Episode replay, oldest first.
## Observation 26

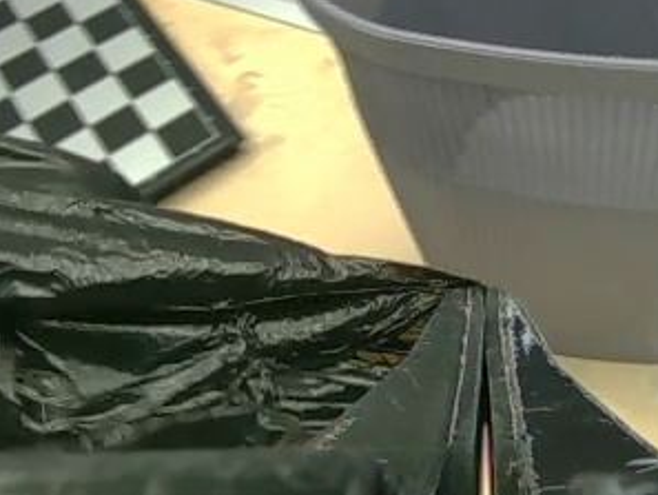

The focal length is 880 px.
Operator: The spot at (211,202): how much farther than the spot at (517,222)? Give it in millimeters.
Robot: Approximately 255 millimetres.
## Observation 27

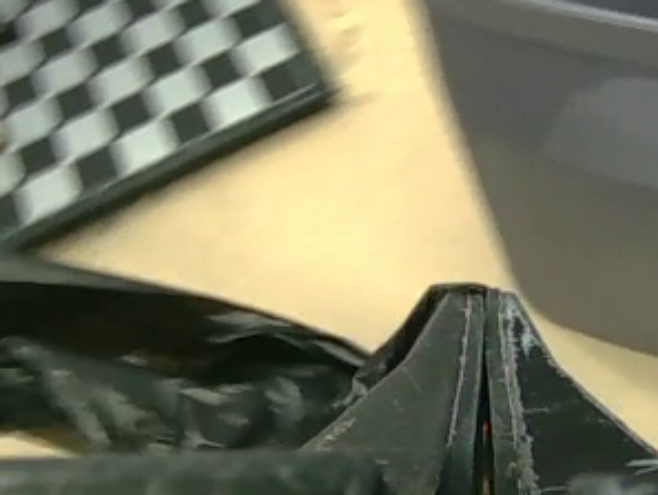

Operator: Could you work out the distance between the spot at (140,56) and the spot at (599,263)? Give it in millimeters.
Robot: Approximately 425 millimetres.
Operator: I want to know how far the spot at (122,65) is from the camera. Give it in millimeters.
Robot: Approximately 701 millimetres.
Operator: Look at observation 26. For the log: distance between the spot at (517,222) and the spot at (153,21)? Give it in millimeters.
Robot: Approximately 434 millimetres.
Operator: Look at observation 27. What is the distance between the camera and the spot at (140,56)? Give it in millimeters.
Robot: Approximately 701 millimetres.
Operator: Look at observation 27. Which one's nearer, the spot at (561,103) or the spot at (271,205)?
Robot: The spot at (561,103).
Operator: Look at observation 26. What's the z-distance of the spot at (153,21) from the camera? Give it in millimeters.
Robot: Approximately 722 millimetres.
